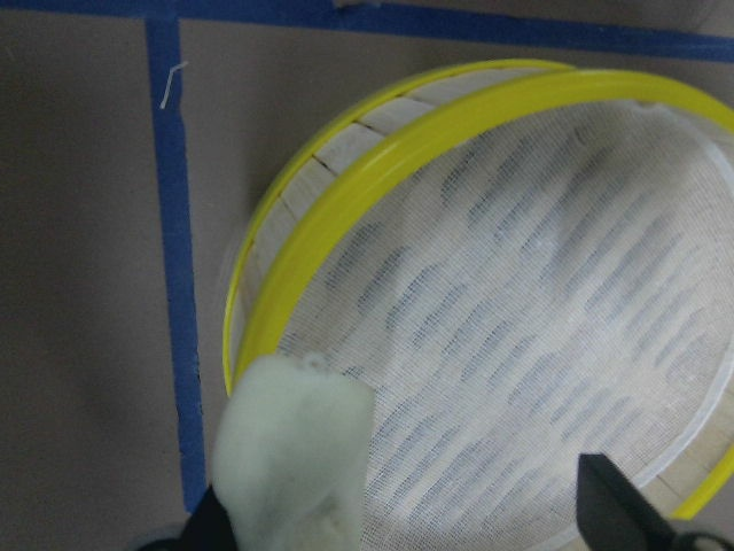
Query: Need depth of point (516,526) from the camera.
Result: 25.2 centimetres.
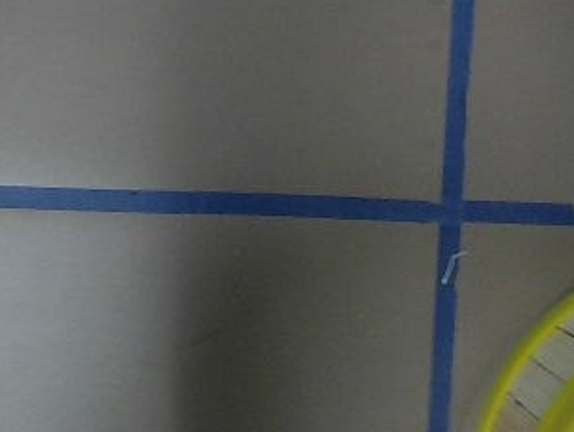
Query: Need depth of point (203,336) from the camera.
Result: 39.8 centimetres.
